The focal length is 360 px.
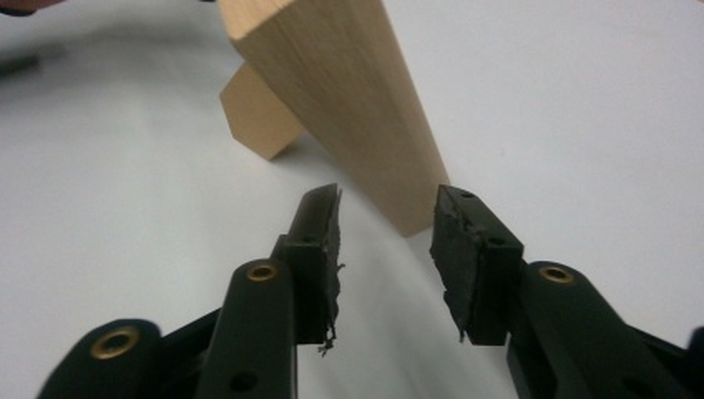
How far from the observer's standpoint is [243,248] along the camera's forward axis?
0.539ft

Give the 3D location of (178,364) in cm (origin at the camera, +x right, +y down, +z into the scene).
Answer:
(-3.0, 2.9, 6.3)

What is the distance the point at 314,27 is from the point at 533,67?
0.211 metres

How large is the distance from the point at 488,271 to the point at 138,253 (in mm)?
155

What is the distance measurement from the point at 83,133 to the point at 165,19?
0.391 ft

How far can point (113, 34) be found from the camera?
262 mm

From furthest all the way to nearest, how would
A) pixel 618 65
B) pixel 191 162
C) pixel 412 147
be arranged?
1. pixel 618 65
2. pixel 191 162
3. pixel 412 147

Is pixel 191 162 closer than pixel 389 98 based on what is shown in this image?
No

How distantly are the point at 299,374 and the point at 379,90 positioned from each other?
10.8cm

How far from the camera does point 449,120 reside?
207mm

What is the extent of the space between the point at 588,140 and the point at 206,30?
10.26 inches

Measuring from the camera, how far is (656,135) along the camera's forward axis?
0.197m

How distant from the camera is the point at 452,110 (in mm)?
211

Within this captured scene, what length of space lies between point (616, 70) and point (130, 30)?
33.7 centimetres

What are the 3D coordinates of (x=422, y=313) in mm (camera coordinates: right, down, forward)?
(29, 46, 146)

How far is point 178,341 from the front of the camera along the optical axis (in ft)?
0.208

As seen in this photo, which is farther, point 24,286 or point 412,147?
point 24,286

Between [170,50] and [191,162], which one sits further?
[170,50]

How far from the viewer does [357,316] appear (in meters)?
0.146

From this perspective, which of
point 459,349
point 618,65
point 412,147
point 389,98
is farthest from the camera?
point 618,65

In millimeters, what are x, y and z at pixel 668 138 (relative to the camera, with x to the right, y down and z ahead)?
(173, -33, 195)

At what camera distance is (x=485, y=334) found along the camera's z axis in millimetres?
78

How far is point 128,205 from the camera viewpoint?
179mm
